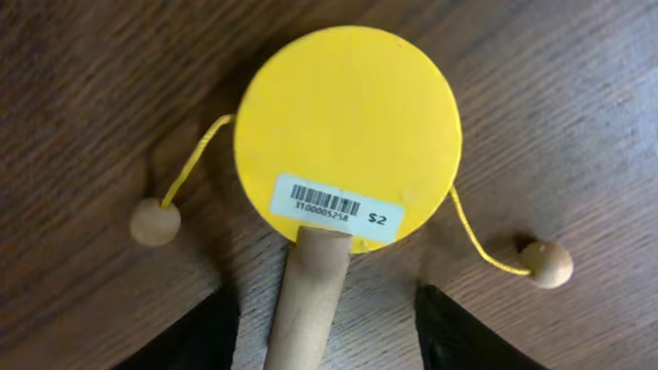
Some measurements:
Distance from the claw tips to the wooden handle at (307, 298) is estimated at 1.5 centimetres.
